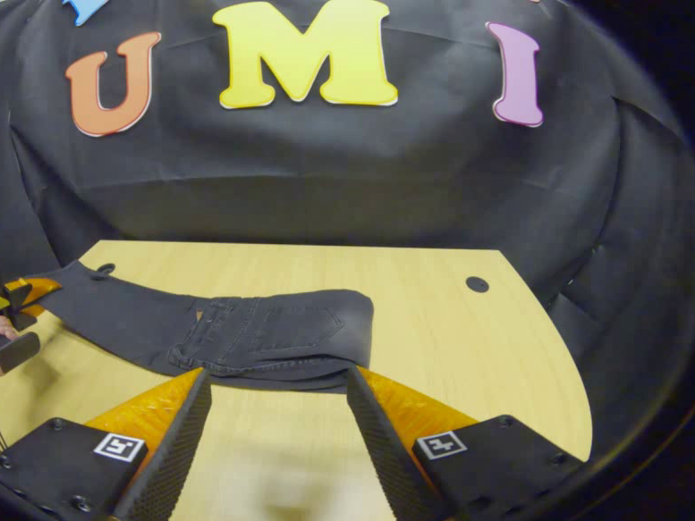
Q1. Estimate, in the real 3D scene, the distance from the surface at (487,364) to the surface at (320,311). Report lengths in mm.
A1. 294

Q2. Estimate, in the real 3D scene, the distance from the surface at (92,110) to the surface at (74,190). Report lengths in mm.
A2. 283

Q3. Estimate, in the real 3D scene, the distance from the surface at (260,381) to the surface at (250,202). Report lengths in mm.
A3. 433

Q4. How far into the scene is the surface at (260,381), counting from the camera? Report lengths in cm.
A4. 34.5

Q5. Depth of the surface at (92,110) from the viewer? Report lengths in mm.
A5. 398

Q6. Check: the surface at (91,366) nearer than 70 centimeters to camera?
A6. yes

